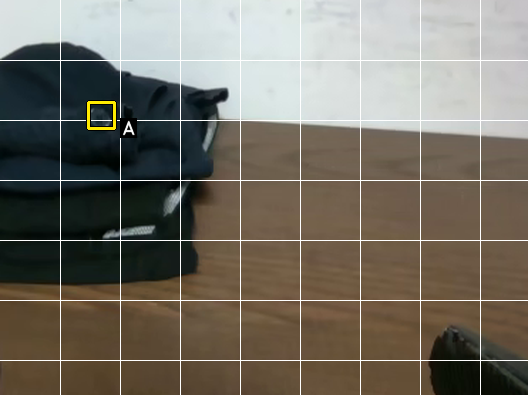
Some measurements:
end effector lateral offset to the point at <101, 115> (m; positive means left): 0.09
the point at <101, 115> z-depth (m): 0.37
